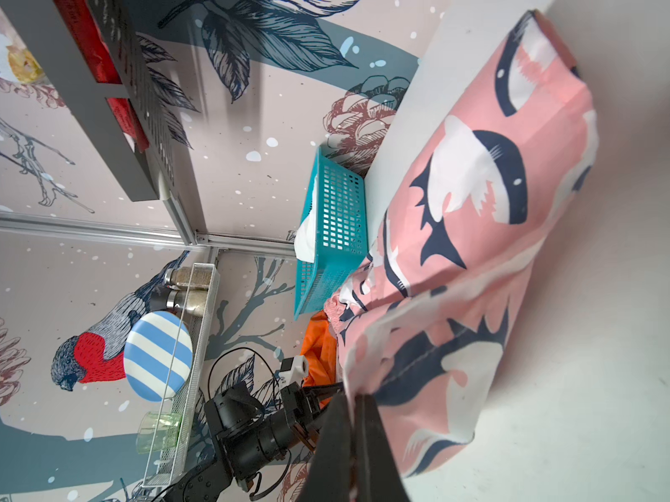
the point at [319, 184] range from camera:
513 millimeters
nearest pick (the point at [439, 221], the point at [277, 152]):
the point at [439, 221]
3D distance between the point at [374, 428] and the point at [25, 203]:
1011 millimeters
the point at [277, 152] to the point at [176, 258] dist:
458 millimeters
